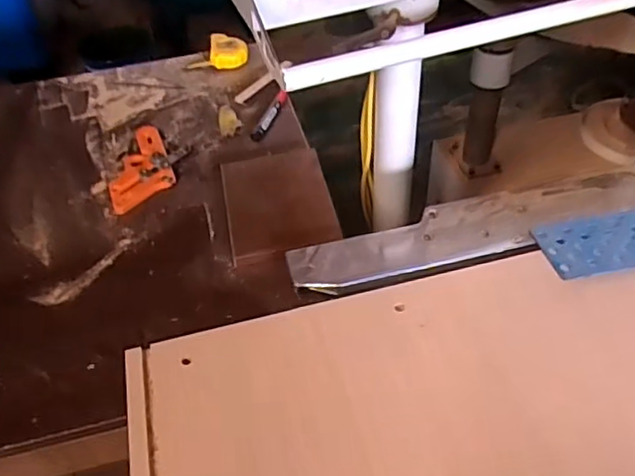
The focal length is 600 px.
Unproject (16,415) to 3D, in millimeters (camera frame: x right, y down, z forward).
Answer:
(-313, 185, 623)

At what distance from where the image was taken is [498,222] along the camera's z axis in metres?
0.740

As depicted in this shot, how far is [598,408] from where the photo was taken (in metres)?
0.559

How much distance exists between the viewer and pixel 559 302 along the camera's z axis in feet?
2.112

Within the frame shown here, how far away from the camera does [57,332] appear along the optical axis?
0.696m

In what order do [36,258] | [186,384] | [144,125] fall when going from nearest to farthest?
[186,384] → [36,258] → [144,125]

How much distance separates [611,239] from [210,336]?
1.459ft

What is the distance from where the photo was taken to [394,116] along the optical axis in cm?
84.4

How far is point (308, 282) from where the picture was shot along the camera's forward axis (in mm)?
686

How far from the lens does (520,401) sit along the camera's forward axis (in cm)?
56.9

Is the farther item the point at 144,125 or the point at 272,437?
the point at 144,125

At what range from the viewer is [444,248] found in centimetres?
71.9

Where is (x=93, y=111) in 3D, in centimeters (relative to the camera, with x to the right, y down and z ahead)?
(-38.2, -21.6, 102.0)

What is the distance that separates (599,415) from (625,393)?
3.8 centimetres

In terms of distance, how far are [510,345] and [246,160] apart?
46.3 centimetres

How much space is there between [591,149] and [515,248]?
72.7 centimetres

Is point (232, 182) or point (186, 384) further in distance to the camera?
point (232, 182)

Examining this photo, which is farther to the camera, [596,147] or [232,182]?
[596,147]

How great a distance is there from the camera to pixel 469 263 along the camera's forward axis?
700 millimetres

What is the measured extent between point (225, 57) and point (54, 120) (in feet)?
1.022

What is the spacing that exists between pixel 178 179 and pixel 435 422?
20.24 inches

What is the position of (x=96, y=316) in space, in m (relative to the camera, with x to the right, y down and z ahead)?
(-0.263, 0.093, 0.713)

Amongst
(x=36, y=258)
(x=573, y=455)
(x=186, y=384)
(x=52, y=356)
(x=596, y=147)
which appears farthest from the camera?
(x=596, y=147)
